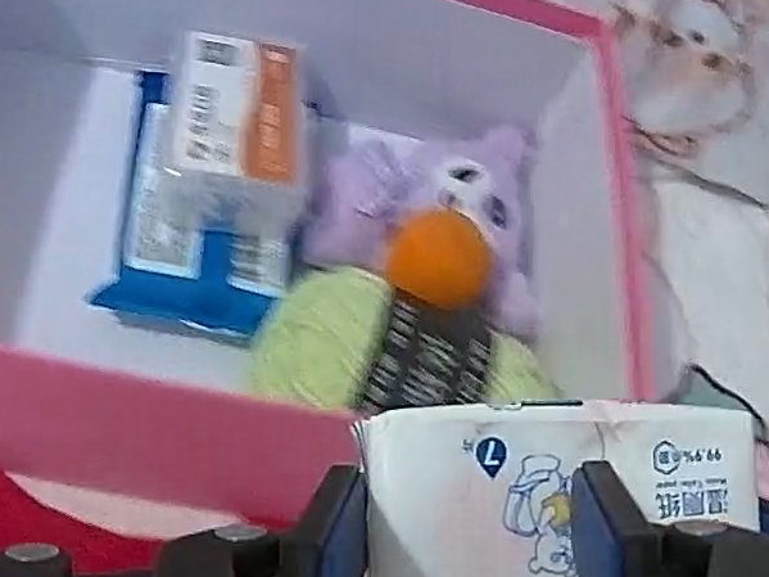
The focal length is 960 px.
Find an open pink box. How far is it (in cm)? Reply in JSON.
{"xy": [5, 387], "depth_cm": 25.5}
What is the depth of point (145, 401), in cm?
26.0
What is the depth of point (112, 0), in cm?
39.0
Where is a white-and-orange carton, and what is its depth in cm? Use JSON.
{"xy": [236, 117], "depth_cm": 37.6}
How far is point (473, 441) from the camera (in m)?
0.16
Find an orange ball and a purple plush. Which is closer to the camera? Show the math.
Orange ball: pixel (442, 252), depth ~ 37.4 cm
Purple plush: pixel (455, 181), depth ~ 41.8 cm
Comparison: 37.4 < 41.8
Answer: orange ball
